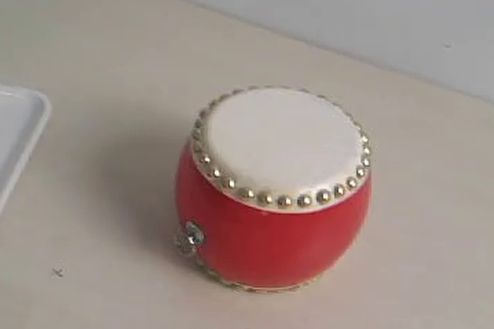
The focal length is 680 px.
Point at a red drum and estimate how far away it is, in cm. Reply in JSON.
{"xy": [274, 165], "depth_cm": 42.3}
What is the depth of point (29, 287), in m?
0.479
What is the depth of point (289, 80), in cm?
65.6
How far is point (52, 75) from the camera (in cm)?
64.1
